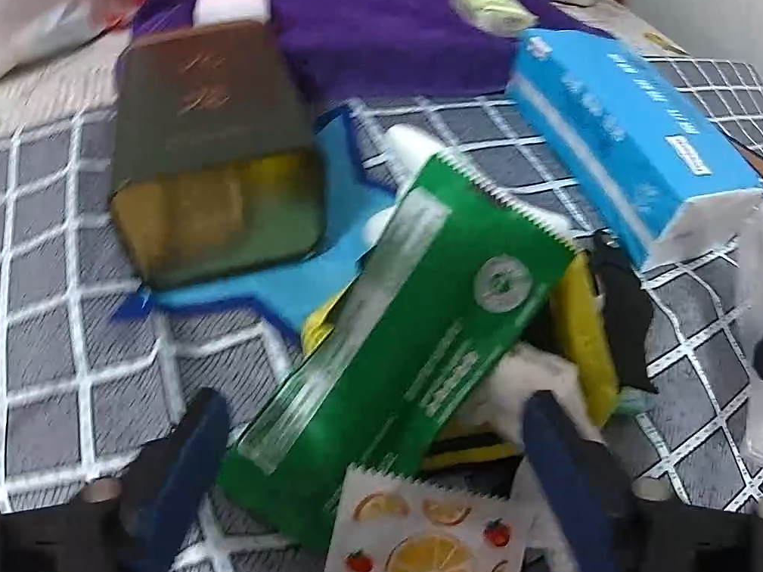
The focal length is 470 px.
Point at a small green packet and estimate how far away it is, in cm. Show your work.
Pixel: (460, 268)
Opposite edges: (338, 325), (458, 407)
Apparent size = √((458 − 338)² + (407 − 325)²) = 145 px
Actual size ≈ 4.3 cm
Depth = focal length × actual size ÷ apparent size = 470 × 4.3 ÷ 145 = 13.9 cm
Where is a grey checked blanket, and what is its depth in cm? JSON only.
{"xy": [53, 398], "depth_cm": 14.6}
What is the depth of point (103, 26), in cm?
32.4
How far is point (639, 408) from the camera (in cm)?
16.1
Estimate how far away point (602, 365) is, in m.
0.136
